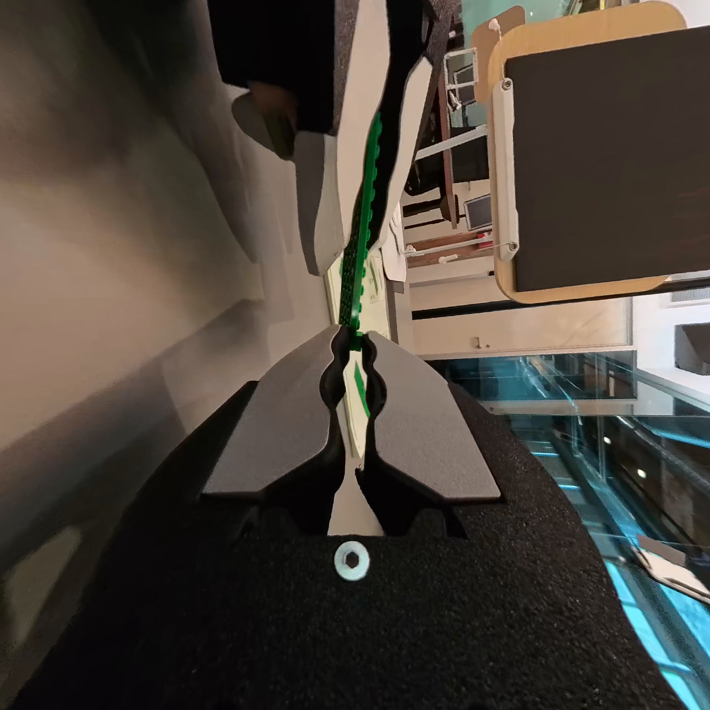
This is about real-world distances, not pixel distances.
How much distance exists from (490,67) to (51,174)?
0.49 m

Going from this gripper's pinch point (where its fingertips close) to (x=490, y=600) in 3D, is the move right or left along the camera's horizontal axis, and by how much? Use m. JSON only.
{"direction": "right", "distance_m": 0.020}

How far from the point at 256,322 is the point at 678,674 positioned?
200.03 inches

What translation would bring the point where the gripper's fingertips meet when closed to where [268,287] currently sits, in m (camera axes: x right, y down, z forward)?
(-0.050, -0.029, 0.027)

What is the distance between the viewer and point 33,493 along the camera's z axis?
0.07m

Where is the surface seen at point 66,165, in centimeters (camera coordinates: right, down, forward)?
(-8.3, -5.5, 8.6)

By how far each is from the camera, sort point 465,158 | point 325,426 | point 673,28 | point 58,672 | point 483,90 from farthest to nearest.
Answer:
point 465,158 → point 483,90 → point 673,28 → point 325,426 → point 58,672

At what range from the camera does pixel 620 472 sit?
4.18 m

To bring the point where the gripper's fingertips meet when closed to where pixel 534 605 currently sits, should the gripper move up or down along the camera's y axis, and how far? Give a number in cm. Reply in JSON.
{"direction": "down", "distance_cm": 4.7}

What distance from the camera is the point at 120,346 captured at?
3.79 inches

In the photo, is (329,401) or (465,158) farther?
(465,158)

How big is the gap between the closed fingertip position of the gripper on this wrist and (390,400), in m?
0.06

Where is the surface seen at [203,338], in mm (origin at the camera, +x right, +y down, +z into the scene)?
(-65, -7, 127)

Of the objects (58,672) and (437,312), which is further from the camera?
(437,312)

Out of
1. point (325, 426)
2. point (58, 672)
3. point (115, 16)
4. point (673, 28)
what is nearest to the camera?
point (58, 672)

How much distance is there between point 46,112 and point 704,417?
403.4 centimetres

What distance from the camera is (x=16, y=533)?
0.07m

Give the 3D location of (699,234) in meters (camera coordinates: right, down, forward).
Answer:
(0.446, -0.156, 0.385)

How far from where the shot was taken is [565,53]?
0.37 meters

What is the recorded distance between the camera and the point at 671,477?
11.001 ft

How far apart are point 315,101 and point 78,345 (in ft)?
0.33

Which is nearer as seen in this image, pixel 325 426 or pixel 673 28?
pixel 325 426

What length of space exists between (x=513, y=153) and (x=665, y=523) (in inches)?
205.91

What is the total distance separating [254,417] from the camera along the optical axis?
0.08m

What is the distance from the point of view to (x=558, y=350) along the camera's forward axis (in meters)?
3.34

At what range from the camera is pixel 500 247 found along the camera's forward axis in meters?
0.40

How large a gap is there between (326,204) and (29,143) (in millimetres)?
82
